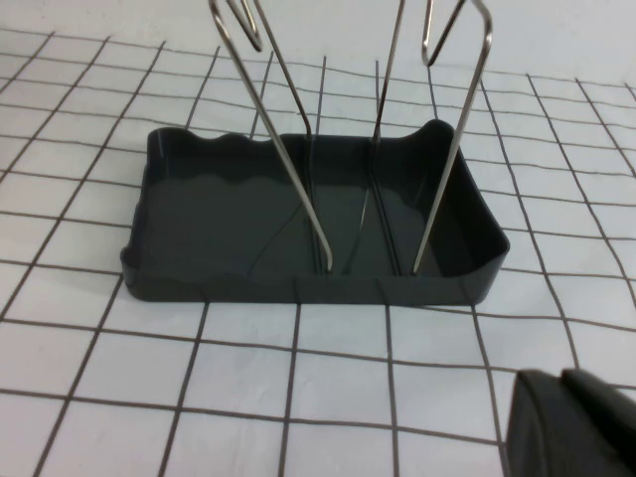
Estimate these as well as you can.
| estimated depth of pixel (399, 317) | 339 mm. |
| the rack tray at (230, 229) depth from viewpoint | 378 mm. |
| d(pixel (267, 447), the rack tray at (230, 229)) | 150 mm. |
| pixel (197, 109) distance from viewpoint | 475 mm. |
| camera depth of pixel (623, 263) | 396 mm. |
| depth order pixel (426, 108) vs pixel (267, 447) - farther | Pixel (426, 108). |
